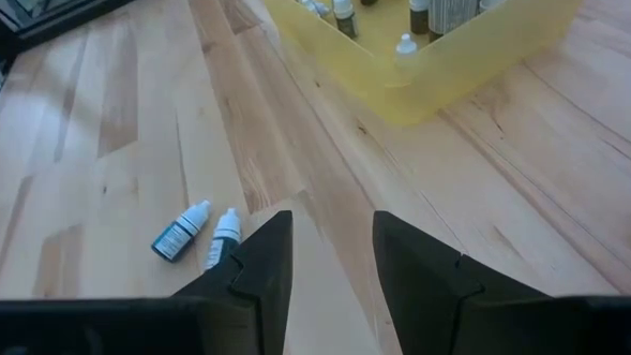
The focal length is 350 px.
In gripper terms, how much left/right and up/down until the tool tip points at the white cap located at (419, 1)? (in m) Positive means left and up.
-0.090, 0.081

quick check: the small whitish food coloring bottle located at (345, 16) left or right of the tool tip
right

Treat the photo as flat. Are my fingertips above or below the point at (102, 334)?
above

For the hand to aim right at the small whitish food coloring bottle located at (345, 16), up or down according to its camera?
up

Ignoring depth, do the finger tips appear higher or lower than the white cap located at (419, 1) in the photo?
lower

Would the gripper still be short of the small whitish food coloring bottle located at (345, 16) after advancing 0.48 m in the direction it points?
nope

